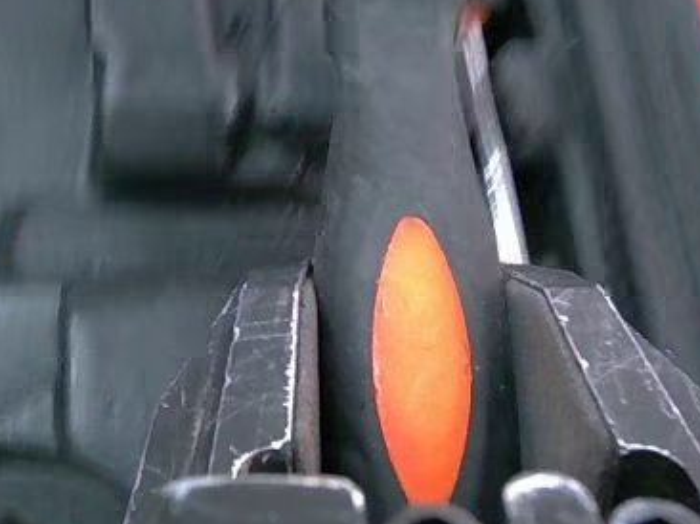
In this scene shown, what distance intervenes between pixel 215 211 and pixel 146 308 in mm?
23

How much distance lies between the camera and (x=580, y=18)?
135 millimetres

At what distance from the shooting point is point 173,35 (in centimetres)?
12.4

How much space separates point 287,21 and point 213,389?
0.08 m

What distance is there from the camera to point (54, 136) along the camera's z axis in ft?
0.42

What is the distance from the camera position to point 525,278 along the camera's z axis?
87 millimetres

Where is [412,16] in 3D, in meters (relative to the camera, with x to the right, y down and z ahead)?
(0.008, -0.031, 0.096)

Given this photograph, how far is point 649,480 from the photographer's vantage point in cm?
6.1

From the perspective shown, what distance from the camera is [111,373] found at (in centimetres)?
10.5

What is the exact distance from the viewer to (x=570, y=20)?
13.4 cm

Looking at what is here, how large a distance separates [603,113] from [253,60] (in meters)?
0.06

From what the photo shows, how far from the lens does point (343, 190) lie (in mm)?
90

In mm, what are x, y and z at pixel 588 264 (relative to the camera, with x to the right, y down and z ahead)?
(39, 0, 123)

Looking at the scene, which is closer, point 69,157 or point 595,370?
point 595,370

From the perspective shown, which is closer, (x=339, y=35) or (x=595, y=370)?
(x=595, y=370)

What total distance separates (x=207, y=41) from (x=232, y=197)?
0.03m

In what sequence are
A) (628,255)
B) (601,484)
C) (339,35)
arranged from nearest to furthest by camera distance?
(601,484) → (339,35) → (628,255)

